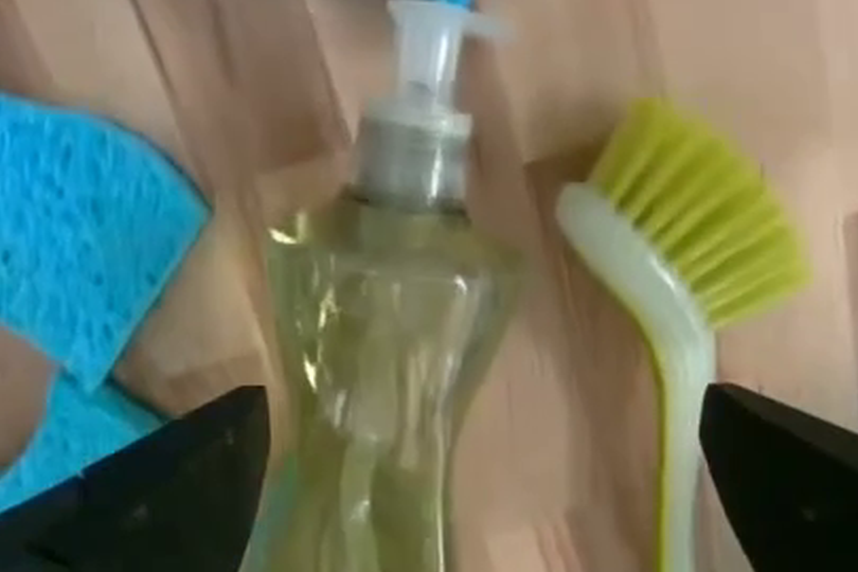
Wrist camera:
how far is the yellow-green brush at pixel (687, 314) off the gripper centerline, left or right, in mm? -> right 57 millimetres
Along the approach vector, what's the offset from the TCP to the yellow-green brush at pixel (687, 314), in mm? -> 73 millimetres
